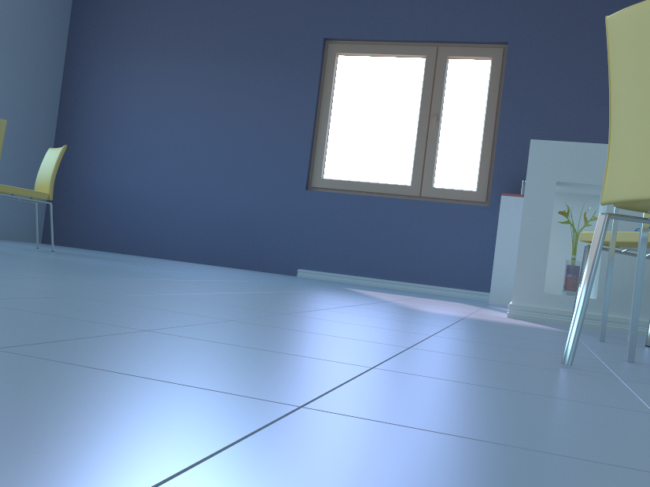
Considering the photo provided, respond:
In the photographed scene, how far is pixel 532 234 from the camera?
10.2ft

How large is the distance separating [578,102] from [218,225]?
3.01 m

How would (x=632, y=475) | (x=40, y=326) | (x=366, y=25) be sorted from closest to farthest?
(x=632, y=475)
(x=40, y=326)
(x=366, y=25)

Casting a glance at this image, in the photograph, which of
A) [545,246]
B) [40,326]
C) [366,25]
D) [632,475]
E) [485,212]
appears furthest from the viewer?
[366,25]

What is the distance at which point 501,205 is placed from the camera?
4701mm

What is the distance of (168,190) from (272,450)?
18.7ft

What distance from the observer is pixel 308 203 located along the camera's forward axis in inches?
225

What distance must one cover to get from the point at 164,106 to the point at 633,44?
207 inches

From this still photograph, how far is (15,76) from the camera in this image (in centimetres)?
586

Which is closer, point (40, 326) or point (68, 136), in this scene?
point (40, 326)

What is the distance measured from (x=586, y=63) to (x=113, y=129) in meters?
3.99

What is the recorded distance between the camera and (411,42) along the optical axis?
562 cm

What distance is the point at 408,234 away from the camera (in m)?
5.47

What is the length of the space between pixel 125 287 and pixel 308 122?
152 inches

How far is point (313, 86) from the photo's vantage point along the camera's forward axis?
575 centimetres

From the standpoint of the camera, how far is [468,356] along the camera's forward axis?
1.36 metres

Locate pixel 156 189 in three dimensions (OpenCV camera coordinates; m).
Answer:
(-1.47, -0.48, 6.10)

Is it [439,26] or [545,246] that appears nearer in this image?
[545,246]

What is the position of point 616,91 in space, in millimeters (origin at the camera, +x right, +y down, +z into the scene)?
(574, -299, 1384)

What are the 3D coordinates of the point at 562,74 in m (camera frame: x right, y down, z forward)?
(1.76, -1.26, 5.22)

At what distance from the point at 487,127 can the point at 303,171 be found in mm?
1499

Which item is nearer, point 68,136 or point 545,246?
point 545,246

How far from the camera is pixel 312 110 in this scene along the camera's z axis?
5744mm
